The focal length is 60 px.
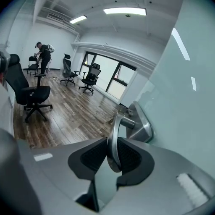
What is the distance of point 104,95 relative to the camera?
9.369ft

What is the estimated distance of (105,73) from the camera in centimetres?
282.9

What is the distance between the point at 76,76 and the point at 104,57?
1638mm

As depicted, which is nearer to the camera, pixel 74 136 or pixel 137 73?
pixel 74 136

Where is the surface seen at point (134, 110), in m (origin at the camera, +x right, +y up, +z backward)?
(0.071, -0.008, -0.158)

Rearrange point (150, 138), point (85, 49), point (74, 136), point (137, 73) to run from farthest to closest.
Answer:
point (85, 49)
point (137, 73)
point (74, 136)
point (150, 138)

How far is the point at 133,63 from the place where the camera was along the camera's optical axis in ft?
6.390

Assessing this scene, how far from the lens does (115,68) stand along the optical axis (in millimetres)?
2515

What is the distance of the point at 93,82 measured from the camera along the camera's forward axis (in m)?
2.310

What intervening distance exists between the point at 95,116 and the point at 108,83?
191.0 cm

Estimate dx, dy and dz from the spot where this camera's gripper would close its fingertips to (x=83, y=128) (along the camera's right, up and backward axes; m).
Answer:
(-0.474, -0.361, -1.058)

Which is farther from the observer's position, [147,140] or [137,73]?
[137,73]

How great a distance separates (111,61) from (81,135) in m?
3.040

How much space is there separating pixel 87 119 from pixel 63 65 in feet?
6.777

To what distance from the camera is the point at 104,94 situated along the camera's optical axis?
292.3cm

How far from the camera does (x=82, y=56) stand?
2.912m

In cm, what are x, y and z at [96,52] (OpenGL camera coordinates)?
(-60.6, 272.0, -253.5)

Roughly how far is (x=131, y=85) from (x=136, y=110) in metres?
2.422

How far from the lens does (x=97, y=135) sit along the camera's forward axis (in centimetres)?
117.8

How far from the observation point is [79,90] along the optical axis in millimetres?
2271

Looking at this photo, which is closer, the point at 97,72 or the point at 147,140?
the point at 147,140

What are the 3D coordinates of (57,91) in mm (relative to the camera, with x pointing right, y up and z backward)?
(-1539, 484, -1659)

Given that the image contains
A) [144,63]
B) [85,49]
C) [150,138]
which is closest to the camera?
[150,138]

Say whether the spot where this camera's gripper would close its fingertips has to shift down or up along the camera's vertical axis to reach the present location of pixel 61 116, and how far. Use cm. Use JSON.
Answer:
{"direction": "down", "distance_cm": 13.5}

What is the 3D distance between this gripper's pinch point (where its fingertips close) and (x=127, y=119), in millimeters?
56

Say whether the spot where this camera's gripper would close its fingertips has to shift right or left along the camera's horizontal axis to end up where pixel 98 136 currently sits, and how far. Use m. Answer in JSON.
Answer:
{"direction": "left", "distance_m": 0.175}

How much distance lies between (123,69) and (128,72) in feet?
0.767
